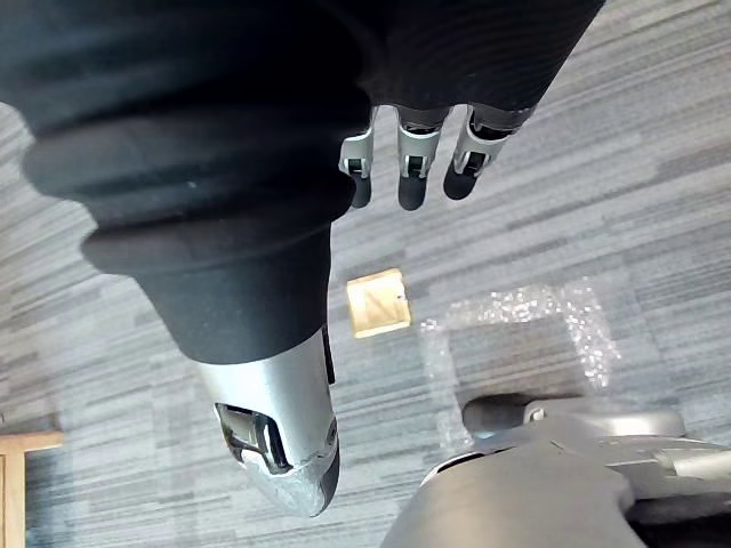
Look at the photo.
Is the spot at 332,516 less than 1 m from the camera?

yes

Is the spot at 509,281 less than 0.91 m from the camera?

yes

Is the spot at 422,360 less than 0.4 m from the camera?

no

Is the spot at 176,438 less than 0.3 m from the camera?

no

